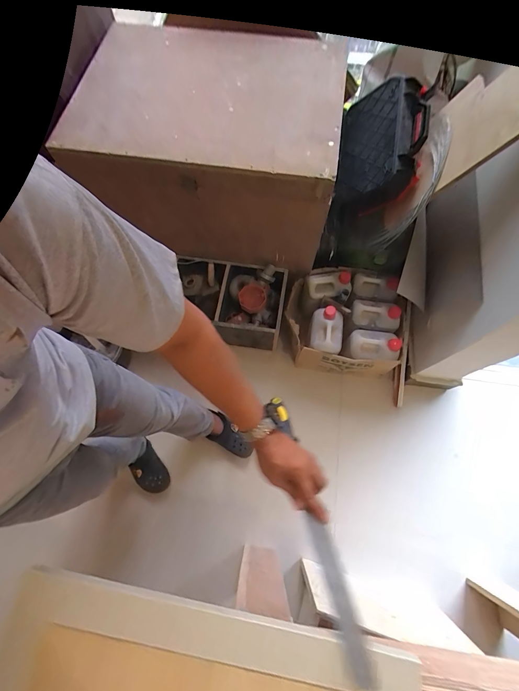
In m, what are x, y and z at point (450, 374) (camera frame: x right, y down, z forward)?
(0.696, 0.106, 1.123)

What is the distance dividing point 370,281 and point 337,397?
51.0 centimetres

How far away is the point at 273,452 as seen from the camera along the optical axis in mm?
474

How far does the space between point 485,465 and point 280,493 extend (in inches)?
31.40

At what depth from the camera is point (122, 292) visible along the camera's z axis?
27.7 cm

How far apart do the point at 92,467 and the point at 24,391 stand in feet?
1.544

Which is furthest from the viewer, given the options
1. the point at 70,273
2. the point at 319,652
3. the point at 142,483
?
the point at 142,483

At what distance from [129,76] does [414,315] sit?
3.955ft

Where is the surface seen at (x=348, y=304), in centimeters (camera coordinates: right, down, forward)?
(33.5, -15.4, 115.5)

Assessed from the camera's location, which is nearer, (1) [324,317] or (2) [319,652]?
(2) [319,652]

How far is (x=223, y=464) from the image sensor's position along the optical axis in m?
1.179

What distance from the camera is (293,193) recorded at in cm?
90.0

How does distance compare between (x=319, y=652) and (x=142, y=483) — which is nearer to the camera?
(x=319, y=652)

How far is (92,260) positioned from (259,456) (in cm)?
38.0

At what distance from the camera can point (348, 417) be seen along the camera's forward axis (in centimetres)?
132.8

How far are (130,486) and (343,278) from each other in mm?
1132

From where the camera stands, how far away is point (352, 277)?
3.925ft

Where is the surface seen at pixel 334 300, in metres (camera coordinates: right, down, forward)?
(0.284, -0.171, 1.165)

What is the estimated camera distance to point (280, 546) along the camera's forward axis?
1.045 m

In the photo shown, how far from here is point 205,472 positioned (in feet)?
3.856

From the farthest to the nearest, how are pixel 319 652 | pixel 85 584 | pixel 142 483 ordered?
1. pixel 142 483
2. pixel 85 584
3. pixel 319 652

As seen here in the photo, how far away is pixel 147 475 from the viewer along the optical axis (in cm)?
110.4

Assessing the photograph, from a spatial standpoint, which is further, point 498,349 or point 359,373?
point 359,373
